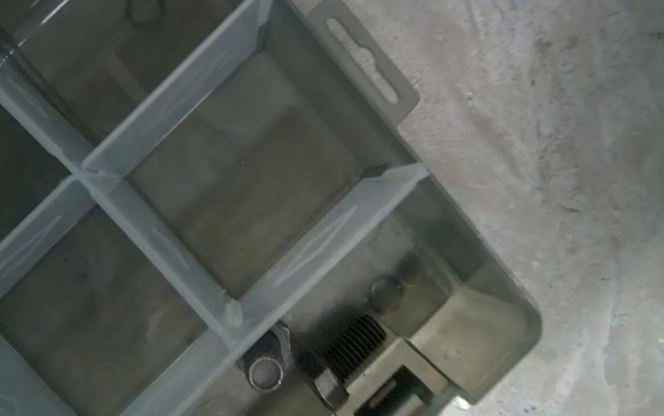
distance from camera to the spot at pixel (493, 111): 205 mm
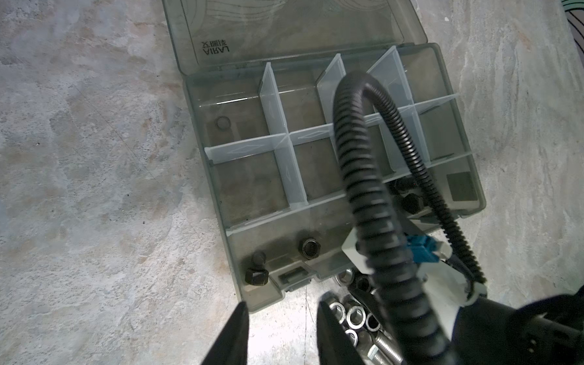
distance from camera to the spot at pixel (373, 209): 59 mm
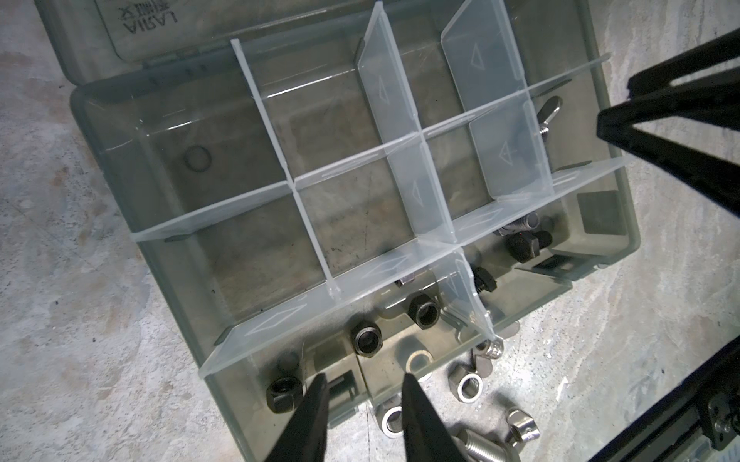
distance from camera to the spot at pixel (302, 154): 179 mm
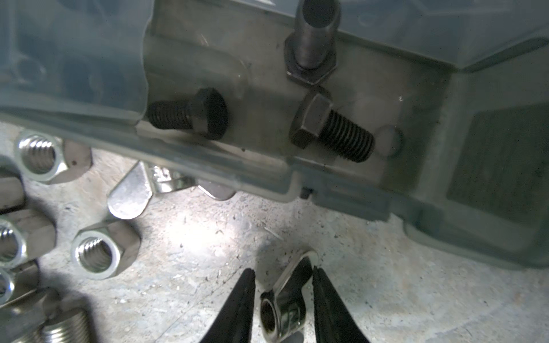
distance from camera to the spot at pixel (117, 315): 107 mm
